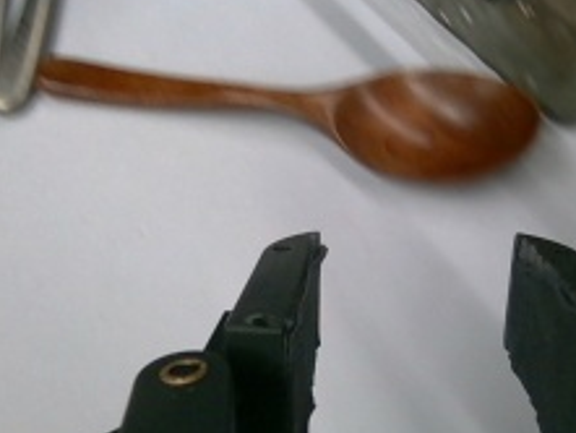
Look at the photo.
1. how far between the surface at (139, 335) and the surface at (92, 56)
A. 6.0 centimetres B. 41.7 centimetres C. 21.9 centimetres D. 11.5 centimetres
D. 11.5 centimetres
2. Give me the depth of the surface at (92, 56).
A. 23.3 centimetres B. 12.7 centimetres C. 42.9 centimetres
A. 23.3 centimetres
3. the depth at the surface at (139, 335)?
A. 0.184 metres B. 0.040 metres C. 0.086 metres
A. 0.184 metres
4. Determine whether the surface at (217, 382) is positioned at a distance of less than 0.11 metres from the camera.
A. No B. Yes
B. Yes
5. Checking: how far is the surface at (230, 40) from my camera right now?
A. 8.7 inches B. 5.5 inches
A. 8.7 inches
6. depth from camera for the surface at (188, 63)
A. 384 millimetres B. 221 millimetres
B. 221 millimetres
